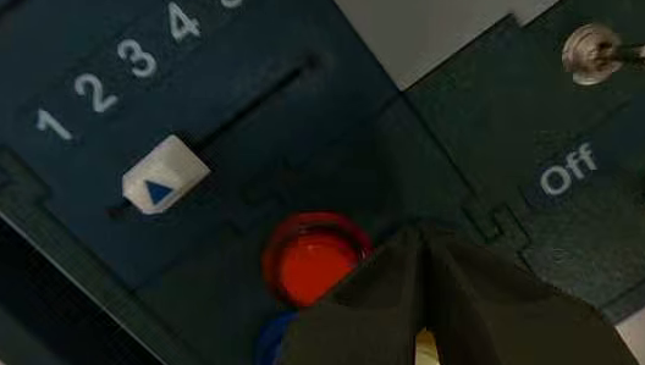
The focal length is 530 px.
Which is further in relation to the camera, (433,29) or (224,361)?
(224,361)

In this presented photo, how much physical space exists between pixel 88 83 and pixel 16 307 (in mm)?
77

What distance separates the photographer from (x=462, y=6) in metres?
0.14

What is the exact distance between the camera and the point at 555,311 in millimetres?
82

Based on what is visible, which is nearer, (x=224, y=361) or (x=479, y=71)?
(x=479, y=71)

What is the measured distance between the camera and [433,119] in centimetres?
14.9

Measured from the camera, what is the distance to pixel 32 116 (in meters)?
0.15

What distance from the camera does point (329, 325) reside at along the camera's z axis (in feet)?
0.27

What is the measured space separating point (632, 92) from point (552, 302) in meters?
0.09

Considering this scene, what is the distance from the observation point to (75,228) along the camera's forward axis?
0.16 metres

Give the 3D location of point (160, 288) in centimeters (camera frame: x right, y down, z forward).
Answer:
(-4.8, 3.2, 16.9)

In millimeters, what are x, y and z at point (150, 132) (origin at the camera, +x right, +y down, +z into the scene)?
(-47, -14, 152)

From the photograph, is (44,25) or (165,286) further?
(165,286)

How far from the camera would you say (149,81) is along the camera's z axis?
0.15 m

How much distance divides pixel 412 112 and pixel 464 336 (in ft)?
0.24

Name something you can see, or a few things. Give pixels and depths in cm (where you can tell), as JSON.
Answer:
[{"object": "blue button", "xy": [274, 344]}, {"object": "red button", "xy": [313, 259], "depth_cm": 15.6}]

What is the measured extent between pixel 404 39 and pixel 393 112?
0.068ft

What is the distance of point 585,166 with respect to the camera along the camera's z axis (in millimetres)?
153
